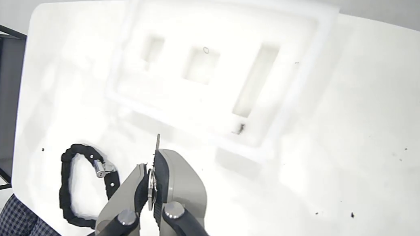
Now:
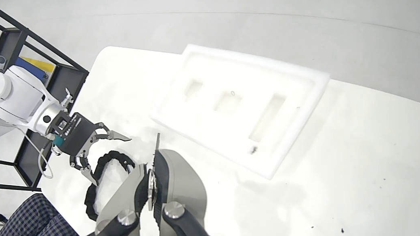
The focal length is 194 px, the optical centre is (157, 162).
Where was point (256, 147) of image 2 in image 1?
[243, 125]
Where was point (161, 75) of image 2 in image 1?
[111, 34]
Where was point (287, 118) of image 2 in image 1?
[283, 78]
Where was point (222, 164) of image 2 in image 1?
[204, 146]
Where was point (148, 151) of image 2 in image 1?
[115, 139]
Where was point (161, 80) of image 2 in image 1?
[112, 41]
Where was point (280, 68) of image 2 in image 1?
[267, 4]
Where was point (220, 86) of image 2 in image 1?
[188, 42]
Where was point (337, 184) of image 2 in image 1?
[348, 159]
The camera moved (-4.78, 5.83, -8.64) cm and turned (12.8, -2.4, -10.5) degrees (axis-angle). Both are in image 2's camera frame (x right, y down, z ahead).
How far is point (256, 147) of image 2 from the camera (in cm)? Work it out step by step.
Match in image 1: (243, 125)
Lens distortion: small
Corrected for the turn = (243, 125) rotated by (-12.8, 2.4, 10.5) degrees = (254, 185)
Disparity in y = 185 - 147 = 38 px
Pixels from centre = 185 - 162 = 23 px
Depth = (focal length * move down - pixels from centre * move ahead) / disparity = (194 * 5.83 - 23 * (-8.64)) / 38 = (1131.02 - (-198.72)) / 38 = 1329.74 / 38 = 35.0 cm
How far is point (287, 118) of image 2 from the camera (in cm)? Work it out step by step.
Match in image 1: (283, 78)
Lens distortion: too large to triangulate
Estimated depth: about 33.9 cm
